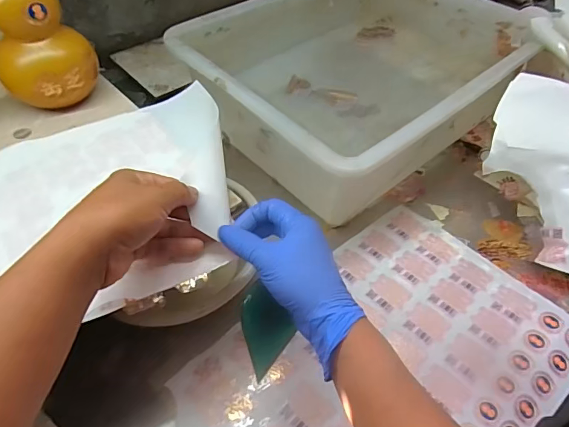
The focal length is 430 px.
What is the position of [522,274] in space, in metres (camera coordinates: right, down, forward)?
(0.294, 0.075, 0.517)

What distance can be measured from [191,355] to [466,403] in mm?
283

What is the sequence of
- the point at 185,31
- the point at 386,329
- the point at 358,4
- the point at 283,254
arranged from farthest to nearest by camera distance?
the point at 358,4 → the point at 185,31 → the point at 386,329 → the point at 283,254

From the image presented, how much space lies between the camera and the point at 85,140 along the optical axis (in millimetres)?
487

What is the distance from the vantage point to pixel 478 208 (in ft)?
1.937

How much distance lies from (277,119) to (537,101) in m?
0.316

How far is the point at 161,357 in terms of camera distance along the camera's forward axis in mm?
460

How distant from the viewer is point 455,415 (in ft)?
1.321

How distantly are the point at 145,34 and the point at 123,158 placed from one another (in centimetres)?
52.3

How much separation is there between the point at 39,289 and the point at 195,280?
140mm

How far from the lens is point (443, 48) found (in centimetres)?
75.0

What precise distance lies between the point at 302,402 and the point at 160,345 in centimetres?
16.2

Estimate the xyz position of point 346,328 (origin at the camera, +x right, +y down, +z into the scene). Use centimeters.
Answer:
(4.5, 8.2, 30.4)

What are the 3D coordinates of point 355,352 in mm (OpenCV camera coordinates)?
(49, 97, 297)

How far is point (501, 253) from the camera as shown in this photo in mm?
538

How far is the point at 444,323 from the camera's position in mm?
468

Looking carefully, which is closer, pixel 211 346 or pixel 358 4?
pixel 211 346

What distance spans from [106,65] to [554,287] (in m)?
0.833

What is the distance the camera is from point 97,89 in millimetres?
538

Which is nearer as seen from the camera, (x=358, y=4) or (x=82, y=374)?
(x=82, y=374)

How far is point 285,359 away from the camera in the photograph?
0.449m

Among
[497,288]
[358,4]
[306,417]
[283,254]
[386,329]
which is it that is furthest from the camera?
[358,4]
